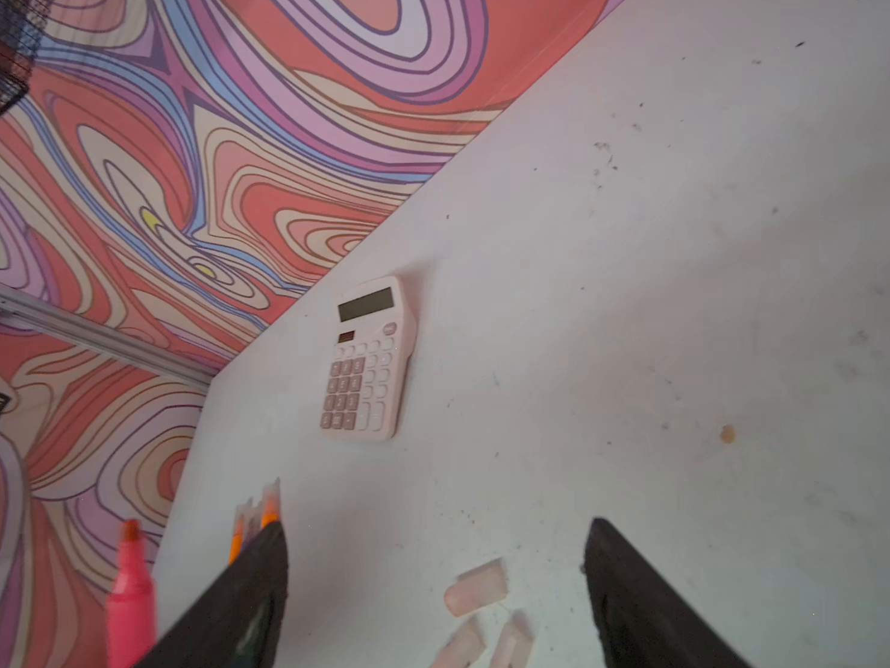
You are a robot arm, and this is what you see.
Along the approach direction, how far must the gripper still advance to reach the calculator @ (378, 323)? Say it as you would aloud.

twelve inches

What lateral offset separates the calculator from the gripper's fingertips? Say it as you would aloud.

left two inches

